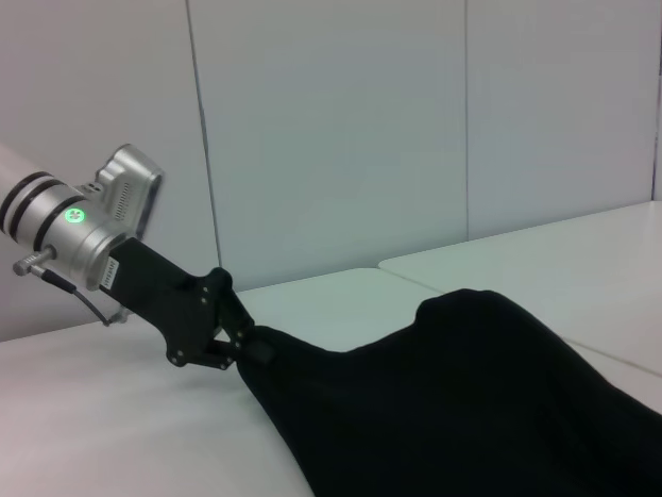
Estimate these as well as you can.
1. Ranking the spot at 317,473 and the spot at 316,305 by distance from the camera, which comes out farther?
The spot at 316,305
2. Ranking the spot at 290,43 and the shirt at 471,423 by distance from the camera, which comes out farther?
The spot at 290,43
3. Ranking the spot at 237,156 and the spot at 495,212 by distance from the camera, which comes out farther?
The spot at 495,212
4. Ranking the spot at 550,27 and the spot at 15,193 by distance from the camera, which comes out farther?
The spot at 550,27
